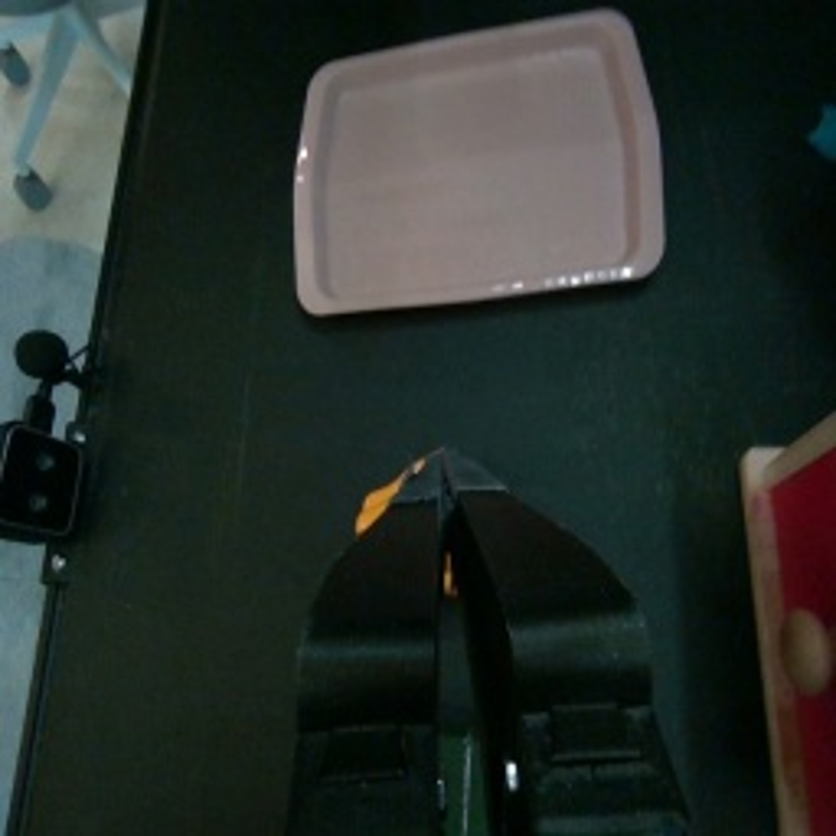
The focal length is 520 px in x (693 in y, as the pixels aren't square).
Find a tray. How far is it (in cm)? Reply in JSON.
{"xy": [475, 174], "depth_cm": 34.0}
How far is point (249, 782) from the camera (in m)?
0.258
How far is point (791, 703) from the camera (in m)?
0.220
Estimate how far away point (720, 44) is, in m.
0.347
